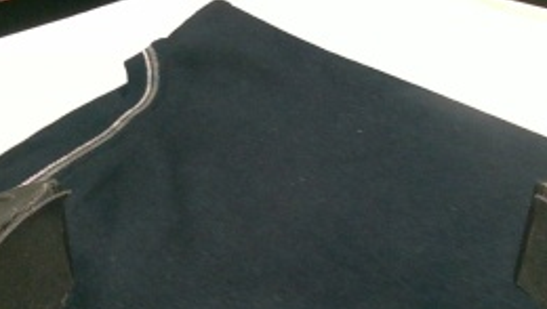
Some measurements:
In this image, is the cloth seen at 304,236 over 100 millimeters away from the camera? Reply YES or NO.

YES

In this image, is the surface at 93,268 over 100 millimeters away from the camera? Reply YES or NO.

YES

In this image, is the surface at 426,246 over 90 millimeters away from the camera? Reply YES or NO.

YES

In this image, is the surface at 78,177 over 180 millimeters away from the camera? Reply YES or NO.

YES

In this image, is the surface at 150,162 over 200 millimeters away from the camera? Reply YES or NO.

YES

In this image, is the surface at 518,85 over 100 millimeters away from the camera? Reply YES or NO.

YES

